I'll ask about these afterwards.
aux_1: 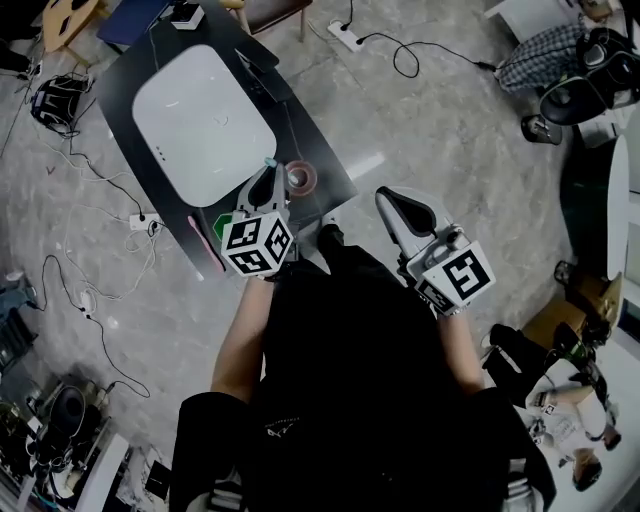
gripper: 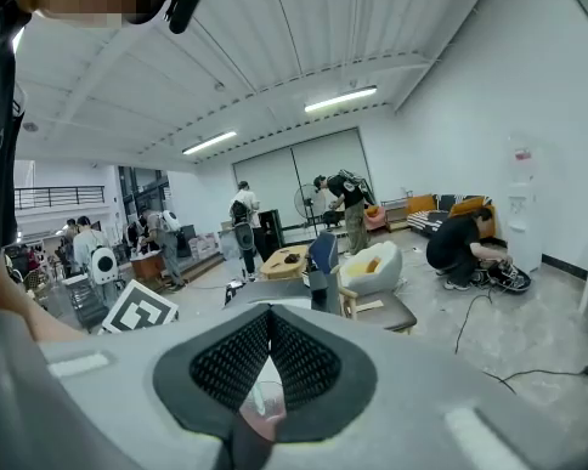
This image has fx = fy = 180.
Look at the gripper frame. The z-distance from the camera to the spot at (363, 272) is 1.98 m.
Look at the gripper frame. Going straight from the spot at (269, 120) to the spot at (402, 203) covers 3.46 m.
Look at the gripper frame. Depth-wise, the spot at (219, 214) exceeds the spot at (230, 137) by 1.13 m.
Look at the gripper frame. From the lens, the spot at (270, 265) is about 2.20 m away.
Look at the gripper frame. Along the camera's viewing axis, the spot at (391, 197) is 4.23 m out.
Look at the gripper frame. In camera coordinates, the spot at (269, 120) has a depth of 3.47 m.
